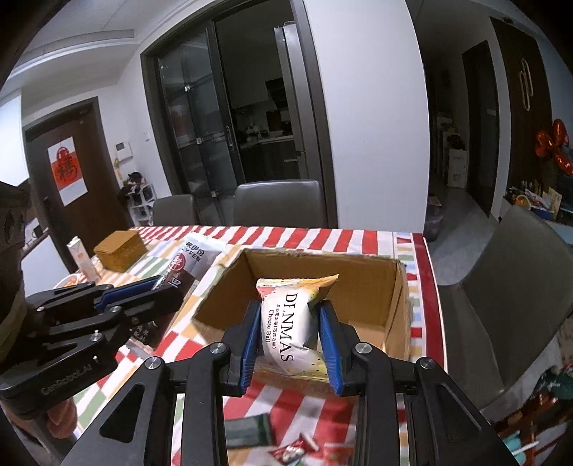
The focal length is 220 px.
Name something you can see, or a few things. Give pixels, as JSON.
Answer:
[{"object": "single open box", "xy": [390, 308]}]

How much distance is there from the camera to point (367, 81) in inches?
34.47

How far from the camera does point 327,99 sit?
101.6 cm

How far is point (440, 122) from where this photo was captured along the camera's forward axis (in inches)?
97.07

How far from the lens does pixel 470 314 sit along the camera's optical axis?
0.514 m

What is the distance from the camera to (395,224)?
51.24 inches

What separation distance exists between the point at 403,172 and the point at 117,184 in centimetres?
253.5

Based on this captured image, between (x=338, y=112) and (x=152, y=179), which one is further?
(x=152, y=179)

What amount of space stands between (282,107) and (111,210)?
291.3cm

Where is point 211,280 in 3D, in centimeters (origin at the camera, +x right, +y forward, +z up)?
(-19.4, 52.0, -8.2)

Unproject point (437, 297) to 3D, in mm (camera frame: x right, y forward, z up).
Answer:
(284, 349, -98)

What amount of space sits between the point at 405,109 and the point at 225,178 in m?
1.427

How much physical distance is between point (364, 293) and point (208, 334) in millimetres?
211

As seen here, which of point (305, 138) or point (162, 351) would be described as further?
point (305, 138)

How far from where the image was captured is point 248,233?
27.24 inches

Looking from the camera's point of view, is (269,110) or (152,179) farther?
(269,110)

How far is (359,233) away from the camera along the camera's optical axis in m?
0.592

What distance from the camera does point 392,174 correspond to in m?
1.135
